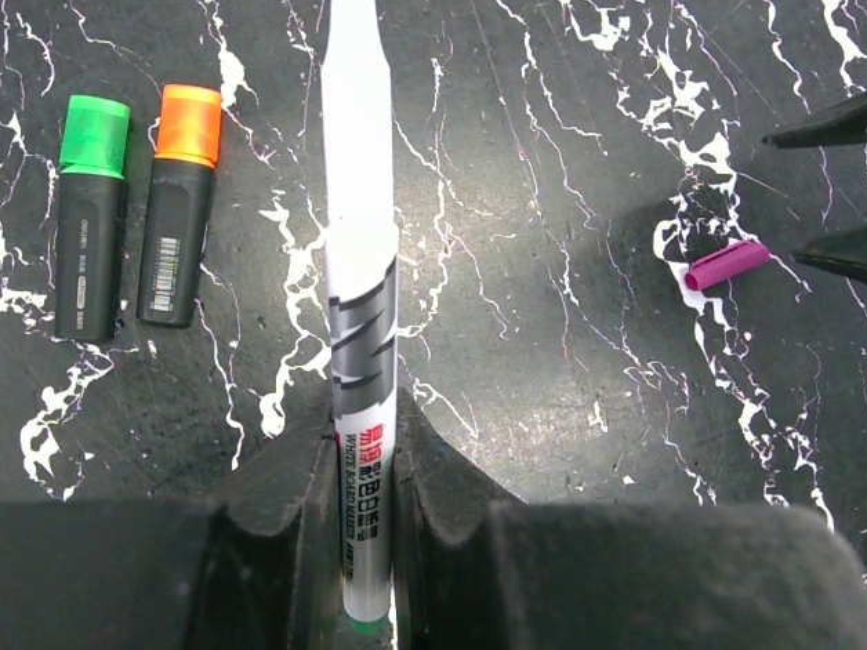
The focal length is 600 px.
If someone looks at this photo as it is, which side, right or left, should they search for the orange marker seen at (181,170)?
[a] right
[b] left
b
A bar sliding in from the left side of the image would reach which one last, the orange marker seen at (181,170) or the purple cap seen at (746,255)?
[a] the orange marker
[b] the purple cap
b
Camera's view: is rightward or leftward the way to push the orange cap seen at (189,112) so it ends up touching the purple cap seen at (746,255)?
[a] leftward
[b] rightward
b
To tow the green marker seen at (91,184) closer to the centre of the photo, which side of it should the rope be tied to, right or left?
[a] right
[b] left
a
